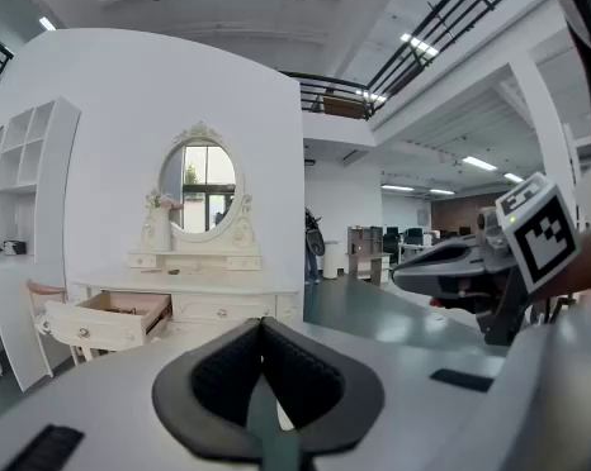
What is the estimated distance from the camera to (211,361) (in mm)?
66

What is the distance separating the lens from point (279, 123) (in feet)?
3.64

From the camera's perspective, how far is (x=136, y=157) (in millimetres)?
868

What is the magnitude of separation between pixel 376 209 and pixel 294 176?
163.94 inches

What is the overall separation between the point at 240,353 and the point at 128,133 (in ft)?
4.78

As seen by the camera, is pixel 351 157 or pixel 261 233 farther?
pixel 351 157

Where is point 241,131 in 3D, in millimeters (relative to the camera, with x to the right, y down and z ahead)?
(-310, -639, 1034)

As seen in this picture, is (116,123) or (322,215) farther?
(322,215)

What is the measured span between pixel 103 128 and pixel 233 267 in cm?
133.1

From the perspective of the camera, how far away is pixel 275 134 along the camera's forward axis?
3.619 feet

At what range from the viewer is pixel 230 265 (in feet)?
3.02

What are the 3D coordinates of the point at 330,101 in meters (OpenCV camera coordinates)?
(0.723, -2.452, 3.124)

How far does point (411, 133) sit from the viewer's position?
274.1 cm

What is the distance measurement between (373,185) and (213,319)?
4952mm

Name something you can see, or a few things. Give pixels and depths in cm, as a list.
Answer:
- open drawer (117, 319): 36.8 cm

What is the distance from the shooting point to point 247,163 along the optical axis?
3.461 feet

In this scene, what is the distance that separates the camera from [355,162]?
427.3 cm

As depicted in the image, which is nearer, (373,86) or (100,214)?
(100,214)
